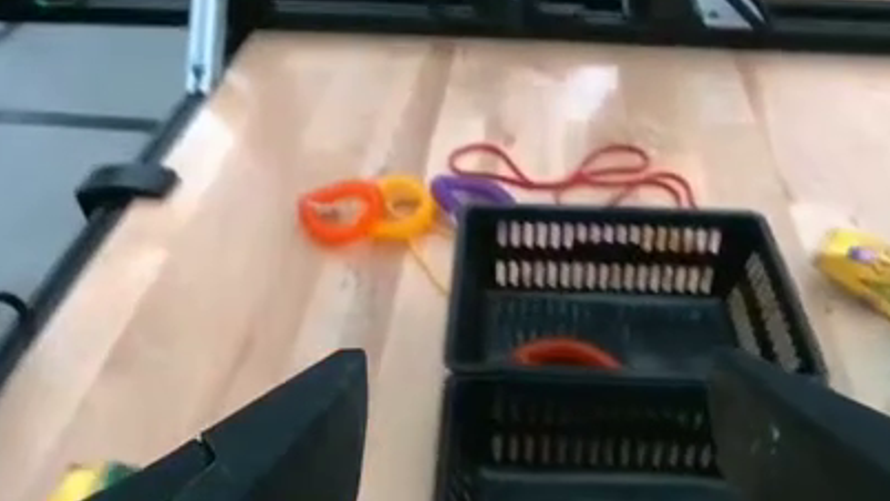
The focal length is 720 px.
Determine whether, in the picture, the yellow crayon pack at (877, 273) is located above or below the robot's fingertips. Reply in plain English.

In the picture, the yellow crayon pack at (877, 273) is above the robot's fingertips.

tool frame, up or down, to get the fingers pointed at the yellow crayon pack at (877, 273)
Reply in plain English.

In the gripper's frame, the vertical direction toward the yellow crayon pack at (877, 273) is down.

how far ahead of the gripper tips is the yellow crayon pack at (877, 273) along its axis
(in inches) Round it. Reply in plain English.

In the pointing direction, the distance still to close between the jaws and the yellow crayon pack at (877, 273) is 10 inches.

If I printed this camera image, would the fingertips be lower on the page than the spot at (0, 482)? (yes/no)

No.

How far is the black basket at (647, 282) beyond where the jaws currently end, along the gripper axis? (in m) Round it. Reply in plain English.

Along the gripper's pointing direction, the black basket at (647, 282) lies ahead of the fingertips by 0.26 meters.

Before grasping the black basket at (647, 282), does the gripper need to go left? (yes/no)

no

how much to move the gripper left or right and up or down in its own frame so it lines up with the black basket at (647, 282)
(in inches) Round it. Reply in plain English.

In the tool frame, pointing the fingers straight at the black basket at (647, 282) calls for a shift of 3 inches to the right and 4 inches down.

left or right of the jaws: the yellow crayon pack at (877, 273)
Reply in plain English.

To grasp the yellow crayon pack at (877, 273), the jaws have to slide right.

